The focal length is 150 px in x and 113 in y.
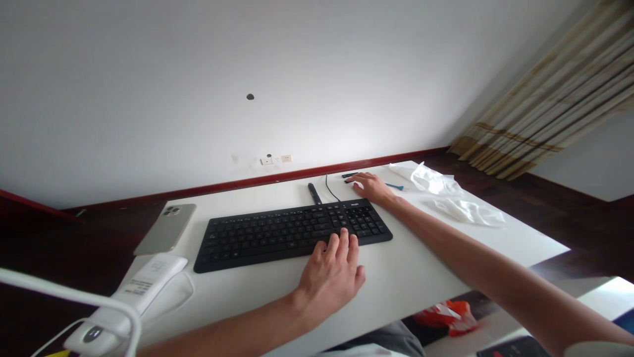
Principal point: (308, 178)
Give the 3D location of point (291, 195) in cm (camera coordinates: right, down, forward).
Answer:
(-5.4, 7.2, 48.4)

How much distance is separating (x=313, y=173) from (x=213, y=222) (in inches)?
52.05

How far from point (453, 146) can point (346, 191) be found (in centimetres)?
215.8

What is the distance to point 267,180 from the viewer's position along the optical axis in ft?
5.57

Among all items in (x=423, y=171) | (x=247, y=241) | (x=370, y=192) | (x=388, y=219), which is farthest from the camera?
(x=423, y=171)

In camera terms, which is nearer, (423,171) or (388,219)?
(388,219)

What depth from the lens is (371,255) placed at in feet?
1.05

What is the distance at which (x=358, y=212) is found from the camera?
15.80 inches

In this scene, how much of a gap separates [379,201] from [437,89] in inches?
61.56

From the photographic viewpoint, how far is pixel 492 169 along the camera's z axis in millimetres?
1604

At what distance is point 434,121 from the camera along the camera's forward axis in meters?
1.41

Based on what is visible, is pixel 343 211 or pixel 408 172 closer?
pixel 343 211

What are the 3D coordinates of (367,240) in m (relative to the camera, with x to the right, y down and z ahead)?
(0.130, 0.184, 0.339)

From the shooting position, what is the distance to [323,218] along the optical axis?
1.267ft

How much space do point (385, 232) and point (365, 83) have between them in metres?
1.49

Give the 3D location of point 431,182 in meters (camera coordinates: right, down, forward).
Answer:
(0.394, 0.021, 0.491)

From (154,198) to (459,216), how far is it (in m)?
1.81

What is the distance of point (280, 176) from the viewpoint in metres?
1.69

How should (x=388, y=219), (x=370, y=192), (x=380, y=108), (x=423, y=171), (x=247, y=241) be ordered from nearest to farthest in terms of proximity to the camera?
(x=247, y=241)
(x=388, y=219)
(x=370, y=192)
(x=423, y=171)
(x=380, y=108)

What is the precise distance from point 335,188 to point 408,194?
22.5 centimetres

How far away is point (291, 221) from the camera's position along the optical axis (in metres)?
0.38

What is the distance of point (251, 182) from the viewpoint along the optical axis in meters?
1.63

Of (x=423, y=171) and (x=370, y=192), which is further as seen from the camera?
(x=423, y=171)
